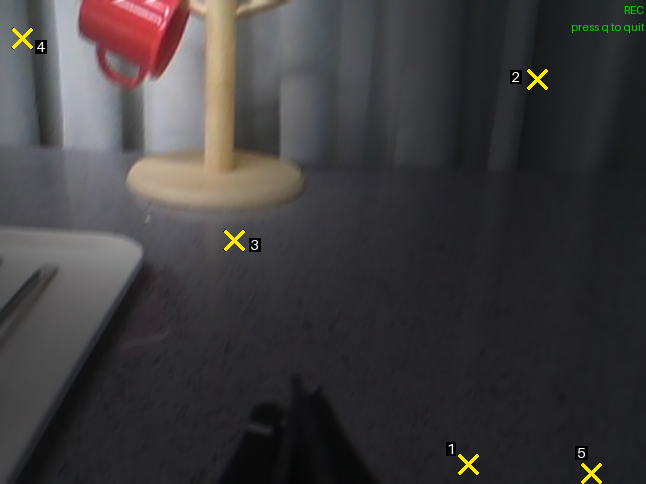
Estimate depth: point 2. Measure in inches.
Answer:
27.4 inches
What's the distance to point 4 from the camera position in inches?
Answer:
26.7 inches
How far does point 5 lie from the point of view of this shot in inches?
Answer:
10.8 inches
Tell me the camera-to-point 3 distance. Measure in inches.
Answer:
19.0 inches
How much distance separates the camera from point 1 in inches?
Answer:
10.7 inches
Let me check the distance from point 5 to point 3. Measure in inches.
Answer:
10.9 inches
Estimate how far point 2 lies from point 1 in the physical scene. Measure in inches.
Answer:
19.9 inches
